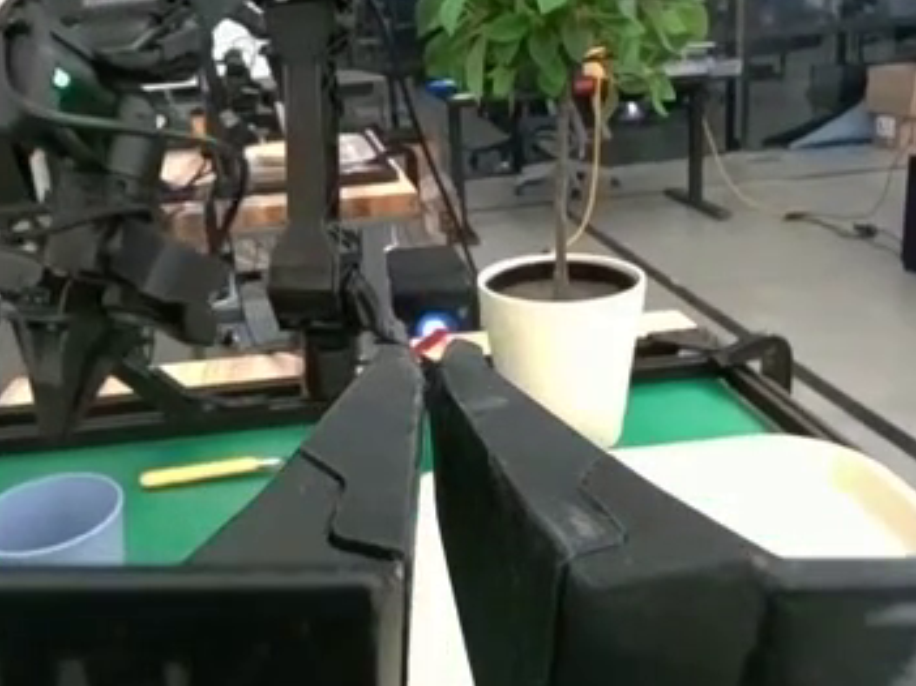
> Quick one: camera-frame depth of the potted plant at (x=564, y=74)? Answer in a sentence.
The distance from the camera to the potted plant at (x=564, y=74) is 51.3 cm.
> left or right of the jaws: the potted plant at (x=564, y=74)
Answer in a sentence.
Relative to my fingers, the potted plant at (x=564, y=74) is on my right.
